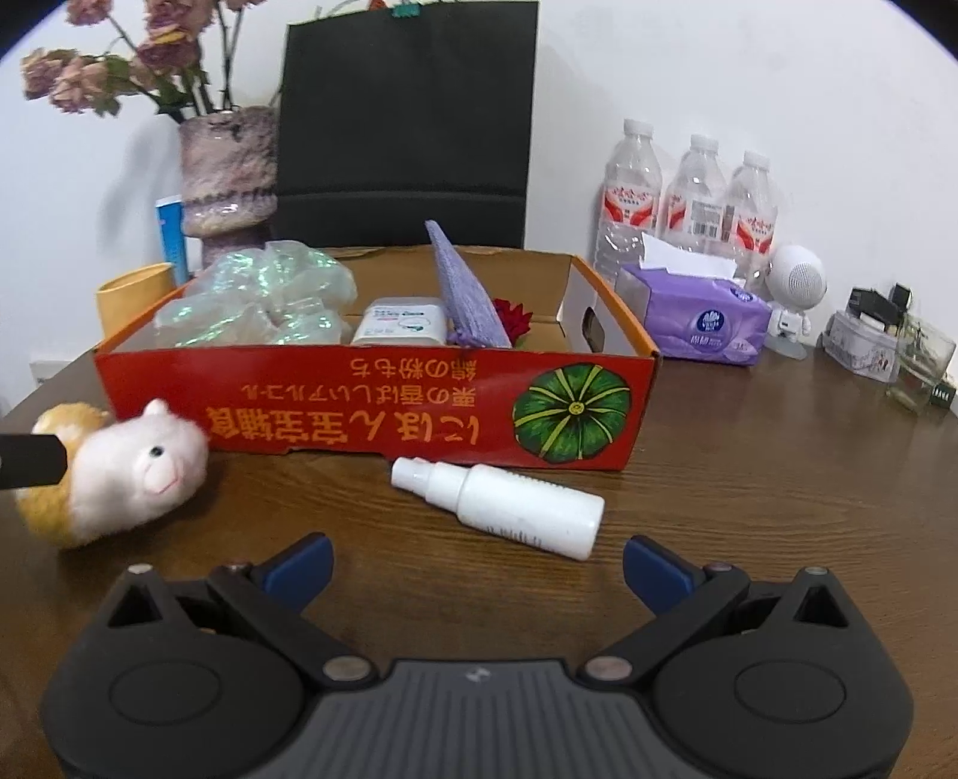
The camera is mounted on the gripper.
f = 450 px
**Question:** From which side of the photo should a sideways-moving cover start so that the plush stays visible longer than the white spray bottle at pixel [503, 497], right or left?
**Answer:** Right

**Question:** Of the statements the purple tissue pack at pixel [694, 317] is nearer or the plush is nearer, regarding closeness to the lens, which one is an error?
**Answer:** The purple tissue pack is nearer

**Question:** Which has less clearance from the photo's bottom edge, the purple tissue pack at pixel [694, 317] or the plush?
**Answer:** The plush

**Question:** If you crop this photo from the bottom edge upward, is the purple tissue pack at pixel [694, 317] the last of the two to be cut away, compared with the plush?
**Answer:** Yes

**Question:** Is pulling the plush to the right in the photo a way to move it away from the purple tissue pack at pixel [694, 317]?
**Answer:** No

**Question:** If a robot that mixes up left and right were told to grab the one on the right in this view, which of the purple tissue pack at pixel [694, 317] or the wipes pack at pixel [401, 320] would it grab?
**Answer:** The wipes pack

